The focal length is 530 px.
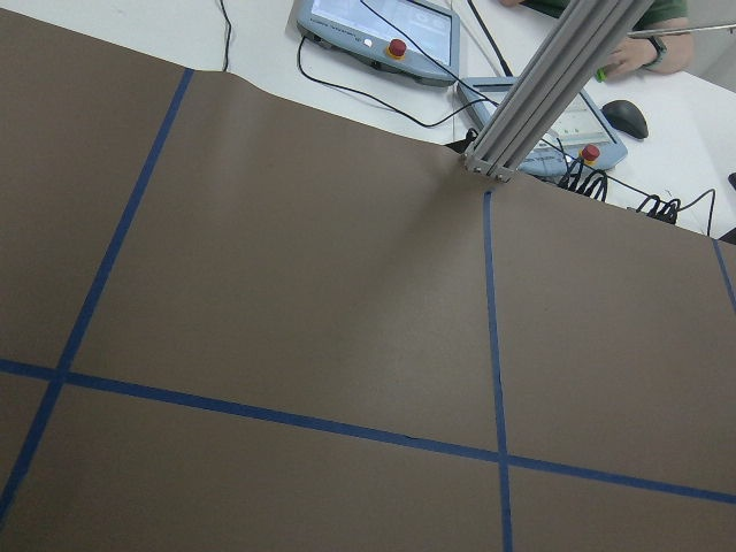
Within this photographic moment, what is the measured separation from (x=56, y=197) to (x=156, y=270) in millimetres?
119

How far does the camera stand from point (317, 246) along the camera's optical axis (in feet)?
1.88

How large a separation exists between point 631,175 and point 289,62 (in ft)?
2.20

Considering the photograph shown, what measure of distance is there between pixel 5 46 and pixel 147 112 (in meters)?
0.16

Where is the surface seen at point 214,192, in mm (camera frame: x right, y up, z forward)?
(-162, 91, 563)

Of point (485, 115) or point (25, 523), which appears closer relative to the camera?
point (25, 523)

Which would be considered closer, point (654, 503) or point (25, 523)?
point (25, 523)

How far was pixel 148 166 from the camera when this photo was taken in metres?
0.55

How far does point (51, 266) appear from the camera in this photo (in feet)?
1.53

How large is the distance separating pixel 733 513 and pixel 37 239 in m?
0.75

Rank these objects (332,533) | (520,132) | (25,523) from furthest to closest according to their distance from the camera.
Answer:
(520,132) > (332,533) > (25,523)

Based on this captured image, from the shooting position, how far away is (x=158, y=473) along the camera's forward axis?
41.4 cm

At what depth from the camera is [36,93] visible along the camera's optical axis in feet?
1.82

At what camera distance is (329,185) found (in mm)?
621

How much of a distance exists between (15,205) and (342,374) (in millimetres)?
337

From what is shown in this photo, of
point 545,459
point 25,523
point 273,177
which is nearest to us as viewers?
point 25,523

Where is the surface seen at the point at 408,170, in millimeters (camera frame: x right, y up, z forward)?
(51, 137, 677)

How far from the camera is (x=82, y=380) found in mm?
430

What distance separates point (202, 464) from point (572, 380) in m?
0.40

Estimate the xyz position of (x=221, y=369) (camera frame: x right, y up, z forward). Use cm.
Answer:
(-13.0, -8.0, 47.1)

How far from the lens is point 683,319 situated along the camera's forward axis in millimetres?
709

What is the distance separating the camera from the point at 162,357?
459mm

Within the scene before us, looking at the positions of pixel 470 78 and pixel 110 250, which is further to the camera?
pixel 470 78
